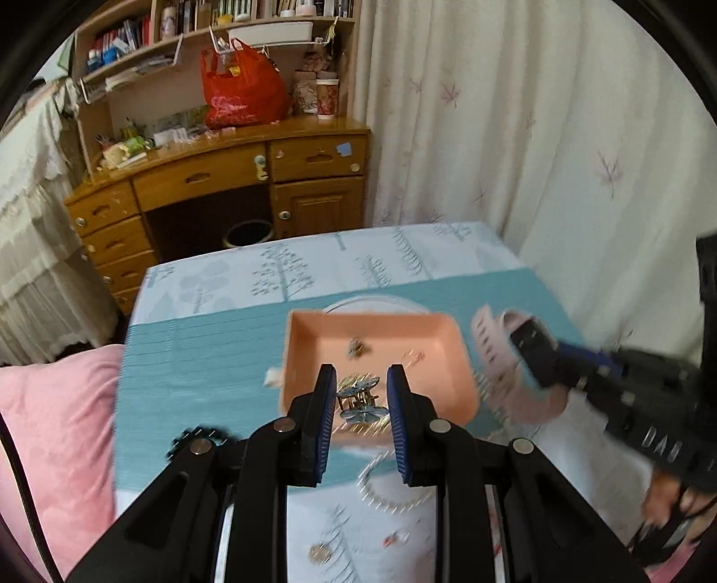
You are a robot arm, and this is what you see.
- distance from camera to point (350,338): 12.3 inches
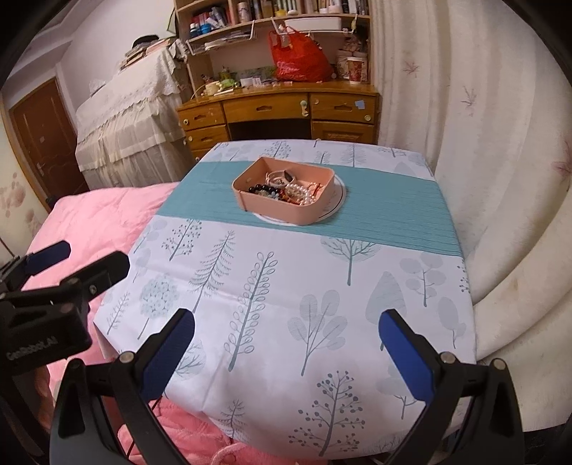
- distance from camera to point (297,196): 15.4 inches
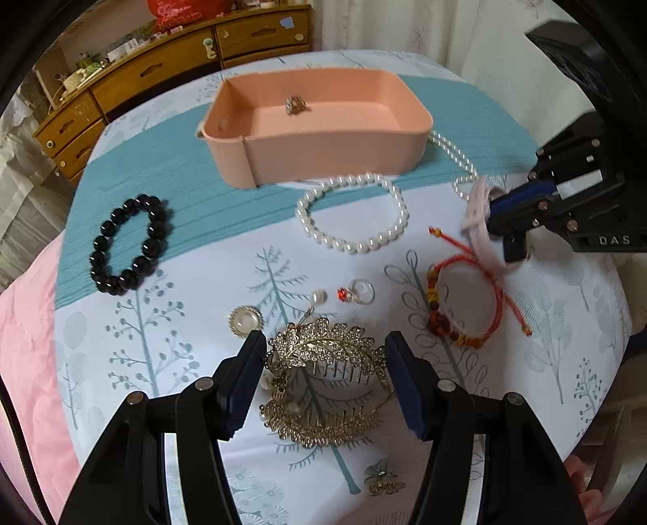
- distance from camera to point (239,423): 2.8 inches
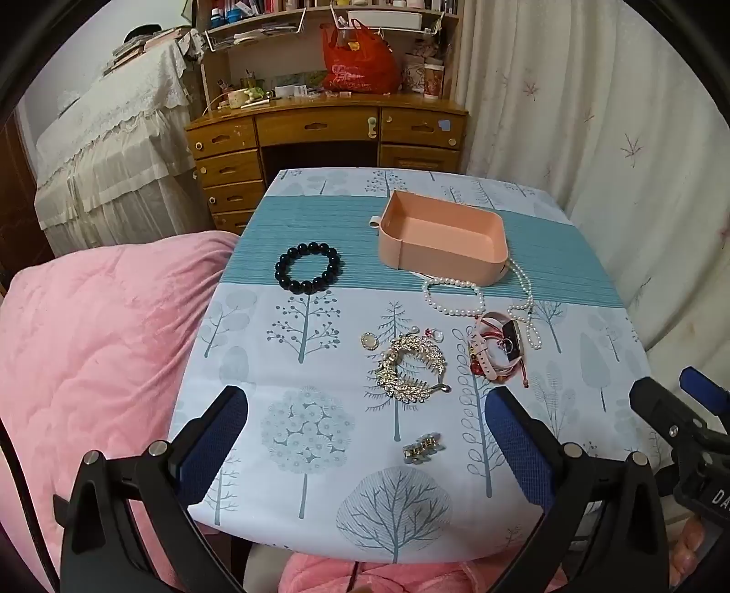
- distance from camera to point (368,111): 34.3 inches
